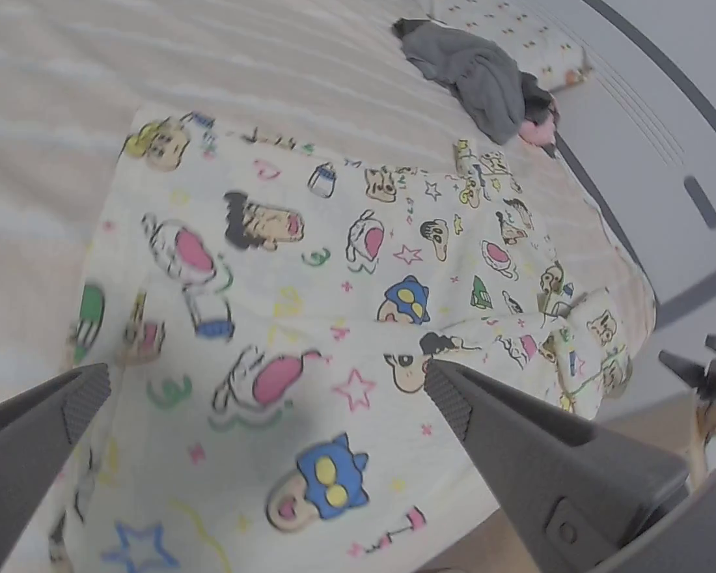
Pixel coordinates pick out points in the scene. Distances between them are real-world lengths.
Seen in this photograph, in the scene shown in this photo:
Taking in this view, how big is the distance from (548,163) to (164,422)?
0.981 meters

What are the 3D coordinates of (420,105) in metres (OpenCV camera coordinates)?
(0.109, -0.274, 0.487)

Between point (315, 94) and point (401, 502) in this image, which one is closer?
point (401, 502)

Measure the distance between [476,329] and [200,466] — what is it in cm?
21.1

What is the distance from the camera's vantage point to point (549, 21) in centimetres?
92.6

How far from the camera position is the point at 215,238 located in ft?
0.633

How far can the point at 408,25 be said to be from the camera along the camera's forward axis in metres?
0.636

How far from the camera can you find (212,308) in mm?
170

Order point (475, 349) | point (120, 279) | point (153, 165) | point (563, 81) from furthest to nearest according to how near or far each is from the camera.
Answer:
point (563, 81), point (475, 349), point (153, 165), point (120, 279)

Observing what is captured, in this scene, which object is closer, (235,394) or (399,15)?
(235,394)

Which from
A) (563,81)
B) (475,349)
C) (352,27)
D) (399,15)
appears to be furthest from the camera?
(563,81)

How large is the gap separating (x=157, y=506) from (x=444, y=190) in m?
0.377

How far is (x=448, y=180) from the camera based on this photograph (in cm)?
39.5

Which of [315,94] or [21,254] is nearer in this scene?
[21,254]

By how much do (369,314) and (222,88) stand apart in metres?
0.230

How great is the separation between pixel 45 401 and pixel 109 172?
0.169 metres

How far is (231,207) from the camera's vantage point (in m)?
0.208

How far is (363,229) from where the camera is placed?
0.274 m

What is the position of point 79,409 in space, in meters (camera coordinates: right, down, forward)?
(-0.070, 0.038, 0.070)

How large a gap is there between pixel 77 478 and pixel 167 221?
143mm

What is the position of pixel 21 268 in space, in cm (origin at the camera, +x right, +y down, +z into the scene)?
(-16.5, 0.1, 11.7)

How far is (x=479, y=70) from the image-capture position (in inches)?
22.67

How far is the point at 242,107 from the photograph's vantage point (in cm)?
25.3
